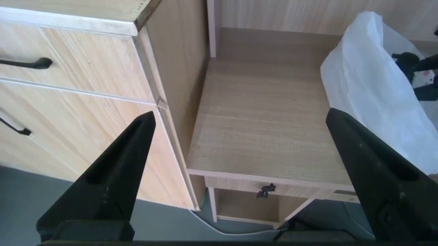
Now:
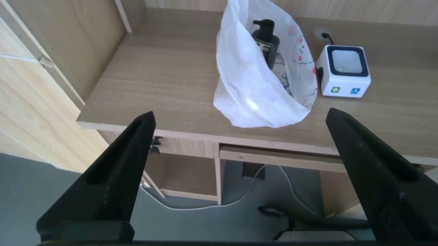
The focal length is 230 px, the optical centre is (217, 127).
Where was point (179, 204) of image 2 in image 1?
[232, 229]
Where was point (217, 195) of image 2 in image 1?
[280, 222]
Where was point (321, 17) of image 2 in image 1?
[416, 39]
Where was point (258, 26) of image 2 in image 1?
hidden
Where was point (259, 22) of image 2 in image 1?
[398, 57]
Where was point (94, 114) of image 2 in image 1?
[203, 159]
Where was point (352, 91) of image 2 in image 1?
out of view
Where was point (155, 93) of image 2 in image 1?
[266, 133]
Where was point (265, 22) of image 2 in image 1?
[407, 57]
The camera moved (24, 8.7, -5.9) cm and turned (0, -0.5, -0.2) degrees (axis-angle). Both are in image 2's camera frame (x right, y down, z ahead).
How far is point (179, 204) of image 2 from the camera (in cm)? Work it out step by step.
Match in image 1: (232, 229)
Lens distortion: small
Without the rotation = (232, 229) rotated by (0, 0.5, 0.2) degrees = (234, 229)
Parallax in x = 234 - 179 = 55 px
Pixels from centre = 234 - 217 = 17 px
Depth = (focal length · move right - pixels from centre · move ahead) / parallax = (230 · 24 - 17 · (-5.9)) / 55 = (5520 - (-100.3)) / 55 = 5620.3 / 55 = 102.2 cm
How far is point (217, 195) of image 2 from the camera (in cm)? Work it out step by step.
Match in image 1: (280, 222)
Lens distortion: small
Without the rotation = (280, 222) rotated by (0, 0.5, 0.2) degrees = (282, 222)
Parallax in x = 282 - 217 = 65 px
Pixels from centre = 282 - 217 = 65 px
Depth = (focal length · move right - pixels from centre · move ahead) / parallax = (230 · 24 - 65 · (-5.9)) / 65 = (5520 - (-383.5)) / 65 = 5903.5 / 65 = 90.8 cm
